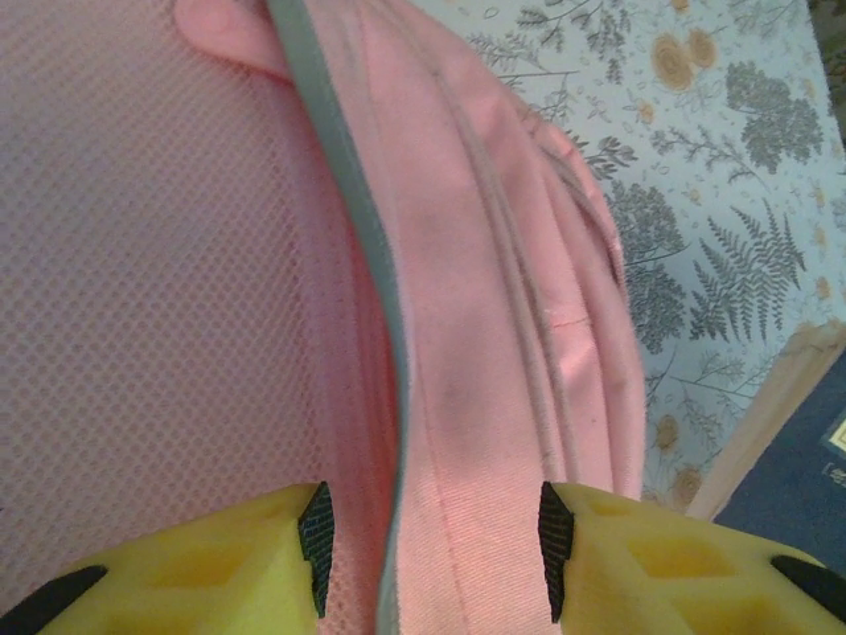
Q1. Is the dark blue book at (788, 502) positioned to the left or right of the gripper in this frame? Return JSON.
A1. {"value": "right"}

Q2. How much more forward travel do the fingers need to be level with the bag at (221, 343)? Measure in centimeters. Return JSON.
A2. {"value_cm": 1.8}

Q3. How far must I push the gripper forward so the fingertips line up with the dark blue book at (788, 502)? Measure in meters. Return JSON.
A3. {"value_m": 0.068}

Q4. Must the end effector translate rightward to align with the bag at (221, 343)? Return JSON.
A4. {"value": false}

